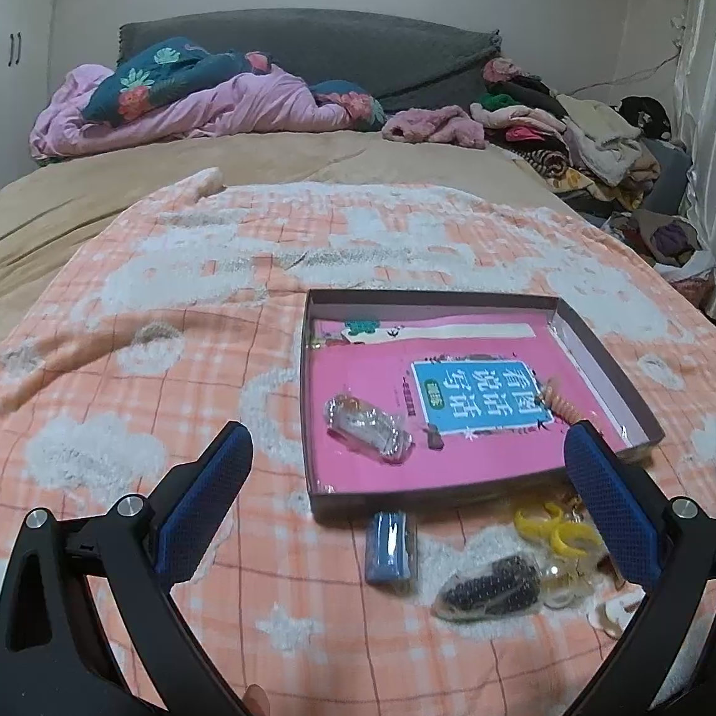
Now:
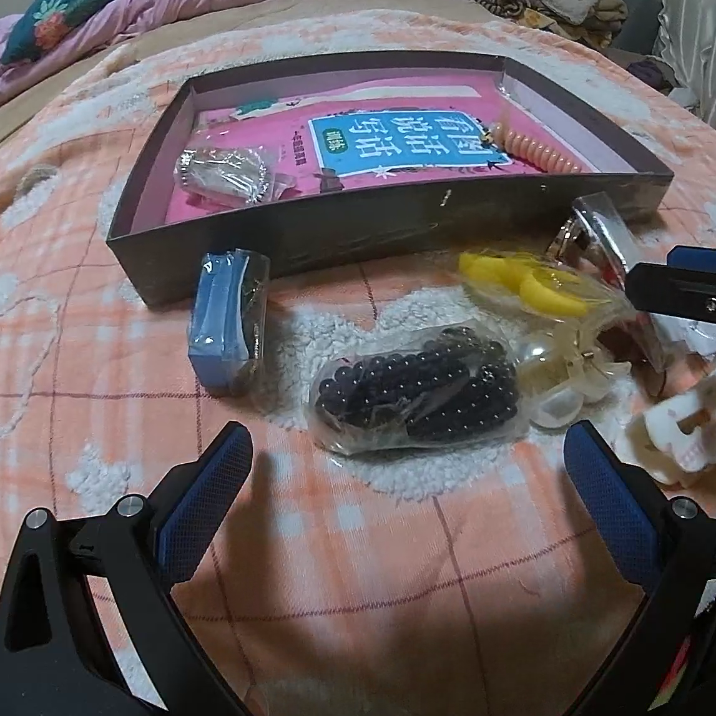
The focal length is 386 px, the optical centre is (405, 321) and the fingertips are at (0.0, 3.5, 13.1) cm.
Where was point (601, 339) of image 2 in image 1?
[590, 567]
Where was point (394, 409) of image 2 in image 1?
[483, 603]
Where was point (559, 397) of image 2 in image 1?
[561, 593]
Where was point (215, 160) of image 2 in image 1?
[359, 416]
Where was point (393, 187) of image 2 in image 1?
[490, 480]
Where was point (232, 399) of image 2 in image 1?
[382, 587]
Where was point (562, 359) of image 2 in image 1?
[567, 575]
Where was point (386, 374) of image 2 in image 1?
[480, 588]
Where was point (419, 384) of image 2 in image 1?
[495, 591]
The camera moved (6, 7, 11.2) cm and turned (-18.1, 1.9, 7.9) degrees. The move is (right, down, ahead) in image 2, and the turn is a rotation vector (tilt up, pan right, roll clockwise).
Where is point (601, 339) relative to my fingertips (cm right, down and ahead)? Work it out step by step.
Match in image 1: (590, 567)
Lens distortion: too large to triangulate
Depth by eye ≈ 14.4 cm
Right of the camera ≈ 8.1 cm
Down from the camera ≈ 0.8 cm
Offset = (right, down, depth) - fingertips = (8.1, 0.8, 14.4) - (0.0, 3.5, 13.1) = (8.1, -2.7, 1.3) cm
Would closing now pinch that exact spot? no
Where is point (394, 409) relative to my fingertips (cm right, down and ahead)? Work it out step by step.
Match in image 1: (483, 603)
Lens distortion: too large to triangulate
Depth by eye ≈ 11.2 cm
Right of the camera = (x - centre x) * depth / focal length = (394 - 405) * 11.2 / 386 = -0.3 cm
Down from the camera = (y - centre y) * depth / focal length = (409 - 321) * 11.2 / 386 = 2.6 cm
Offset = (right, down, depth) - fingertips = (-0.3, 2.6, 11.2) - (0.0, 3.5, 13.1) = (-0.3, -0.9, -1.9) cm
Would closing now pinch that exact spot? maybe
